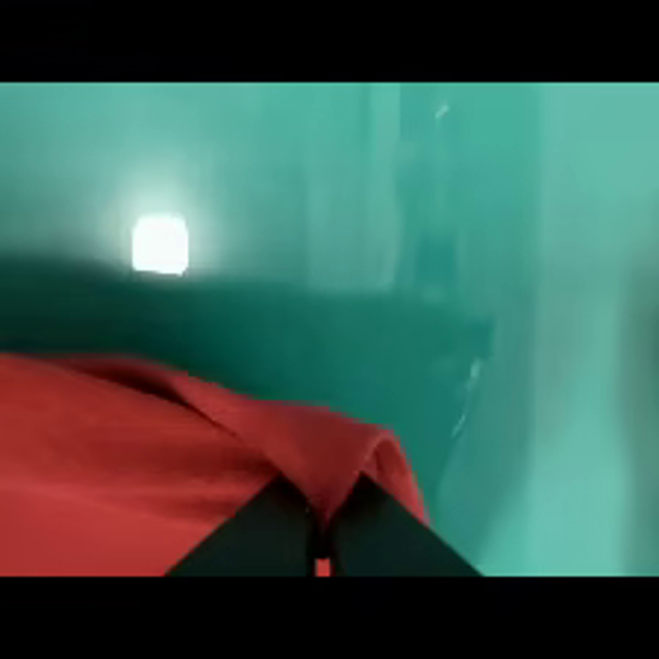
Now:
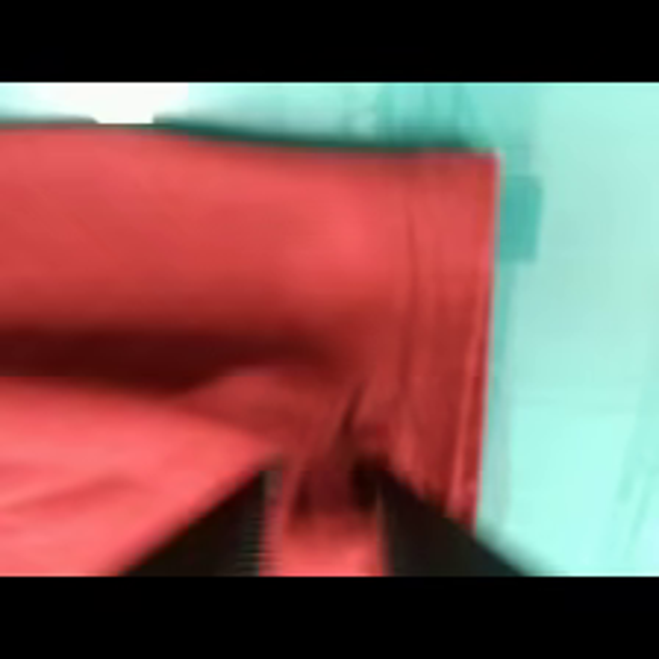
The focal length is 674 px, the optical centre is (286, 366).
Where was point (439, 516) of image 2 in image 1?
on the gripper
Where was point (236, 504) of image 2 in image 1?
on the gripper
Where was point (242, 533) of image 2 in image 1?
on the gripper
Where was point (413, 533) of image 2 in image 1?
on the gripper
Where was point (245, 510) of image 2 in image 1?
on the gripper
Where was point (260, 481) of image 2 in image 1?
on the gripper
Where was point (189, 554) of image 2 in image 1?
on the gripper
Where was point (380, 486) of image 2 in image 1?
on the gripper
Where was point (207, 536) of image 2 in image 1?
on the gripper
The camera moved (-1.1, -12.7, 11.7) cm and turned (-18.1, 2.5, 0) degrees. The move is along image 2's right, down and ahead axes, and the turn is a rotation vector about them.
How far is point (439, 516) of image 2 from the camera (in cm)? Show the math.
In image 1: it moves with the camera, so can't triangulate
Depth ≈ 13.0 cm
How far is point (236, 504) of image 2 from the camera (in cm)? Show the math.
In image 1: it moves with the camera, so can't triangulate
Depth ≈ 13.3 cm
